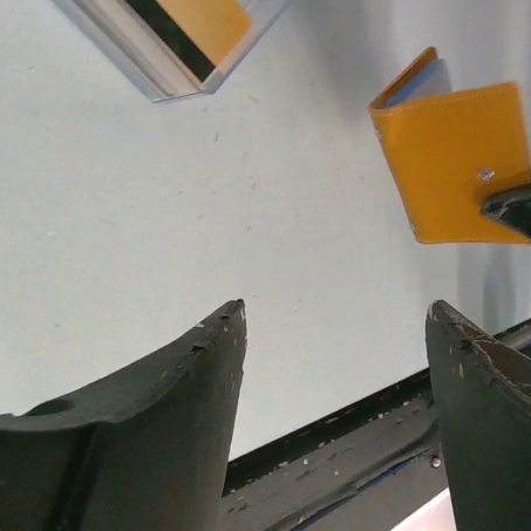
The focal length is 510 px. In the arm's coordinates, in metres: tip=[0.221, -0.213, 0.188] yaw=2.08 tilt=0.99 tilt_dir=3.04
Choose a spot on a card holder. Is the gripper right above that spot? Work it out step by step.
Card holder: pixel (451, 134)
Going straight down, the gripper lands at: (127, 257)
Offset right in the image ≈ 0.133 m
Offset up in the image ≈ 0.066 m
Image right, in the arm's axes = (cos(yaw), sin(yaw)) = (cos(2.08), sin(2.08)) = (-0.487, 0.873)
Image up, in the arm's axes = (-sin(yaw), cos(yaw)) = (-0.873, -0.487)
Move = offset right · image right + offset up · image up = 0.133 · (-0.487, 0.873) + 0.066 · (-0.873, -0.487) = (-0.122, 0.084) m
Goal = tip + move = (0.221, -0.213) + (-0.122, 0.084) = (0.099, -0.129) m
Length of the move = √((-0.122)² + 0.084²) = 0.148 m
Lined up (within 0.02 m)? 0.148 ≥ 0.02, so no
